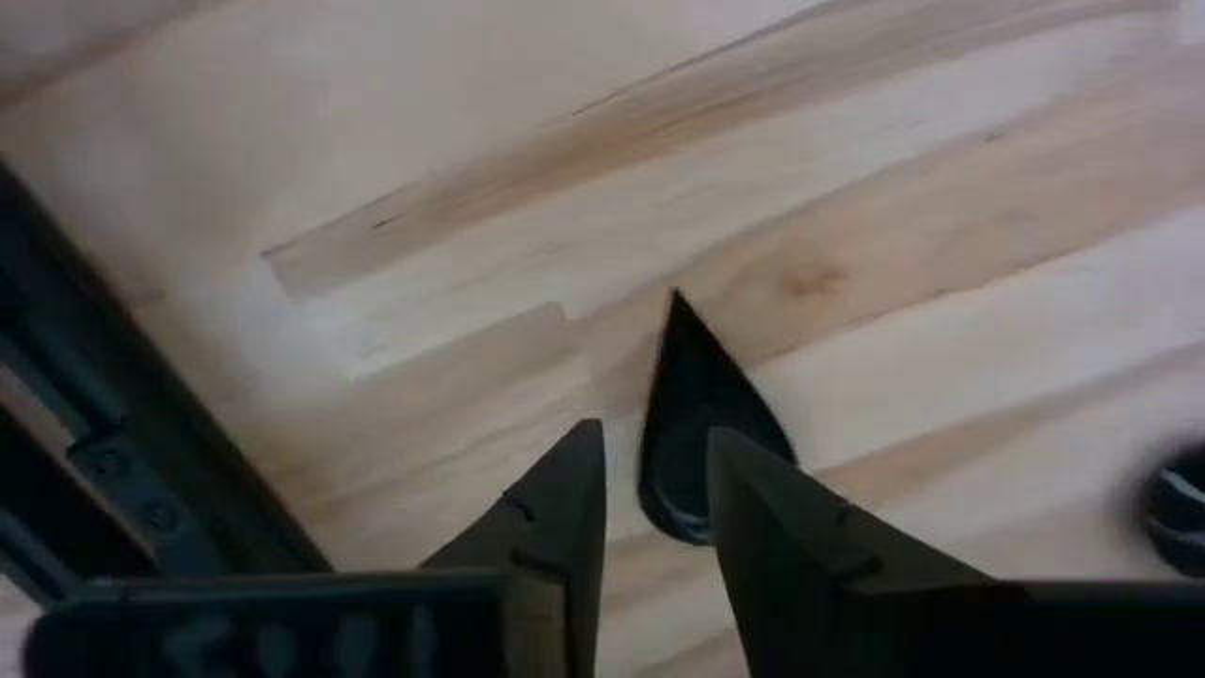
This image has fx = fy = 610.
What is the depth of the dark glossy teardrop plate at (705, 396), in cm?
19.4
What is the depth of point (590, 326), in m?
0.181
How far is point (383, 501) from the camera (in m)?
0.210
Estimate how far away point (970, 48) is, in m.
0.150
